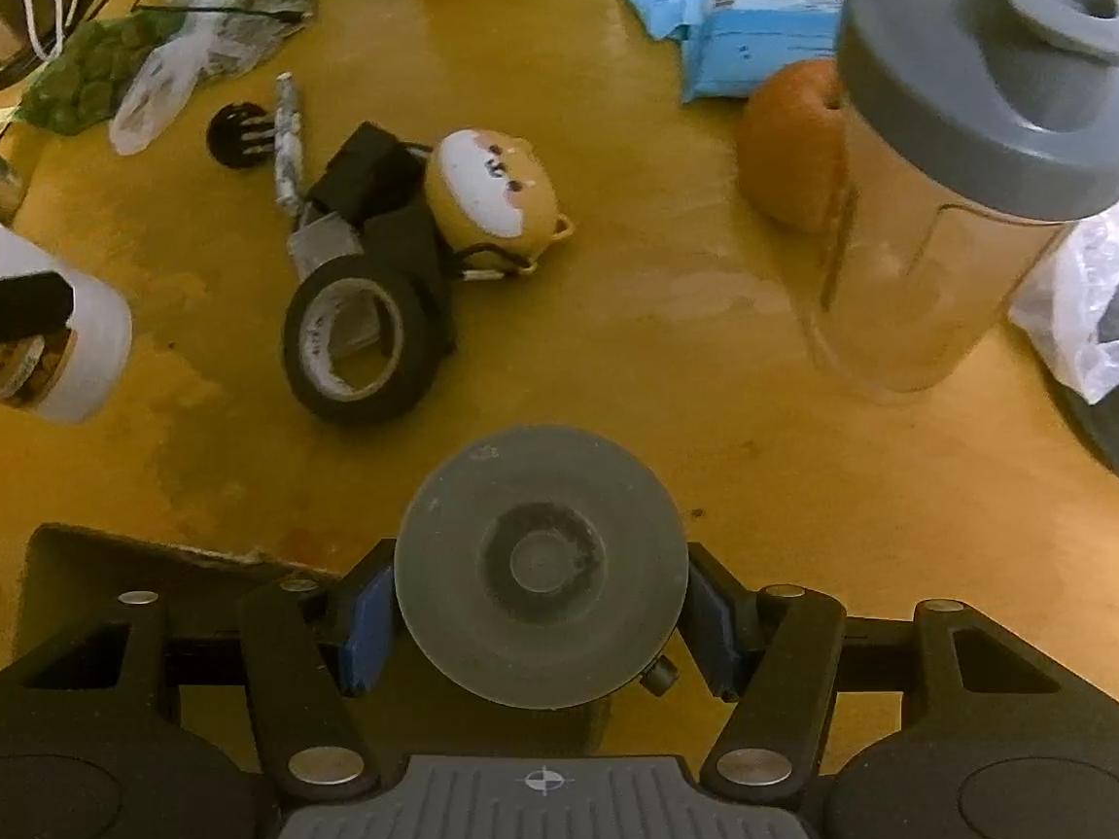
(1) how far away is the shaker bottle from the camera in this shot
a. 6.0 centimeters
b. 13.0 centimeters
Solution: b
(2) In this picture, how far from the camera is the black tape roll?
a. 7.8 centimeters
b. 32.4 centimeters
c. 15.9 centimeters
d. 66.2 centimeters
Solution: b
(3) What width must the gripper clear to close on the dog-face round case?
a. 17.6 centimeters
b. 5.2 centimeters
c. 9.6 centimeters
Solution: b
(4) From this vantage point, how far off is the patterned stick?
a. 21.9 centimeters
b. 37.0 centimeters
Solution: b
(5) Which one is closer to the lens, the black adapter or the orange, in this image?
a. the black adapter
b. the orange
Solution: b
